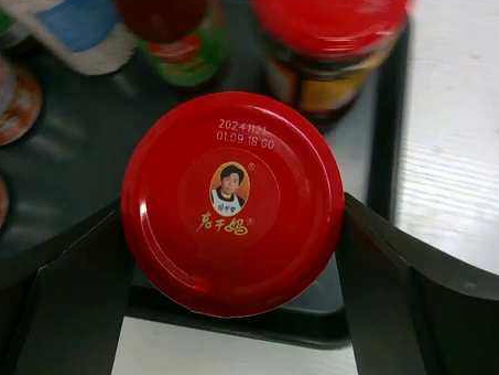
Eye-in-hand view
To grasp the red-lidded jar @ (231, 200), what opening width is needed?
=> Approx. 6.4 centimeters.
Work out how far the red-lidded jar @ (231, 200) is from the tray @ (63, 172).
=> Approx. 21.1 centimeters.
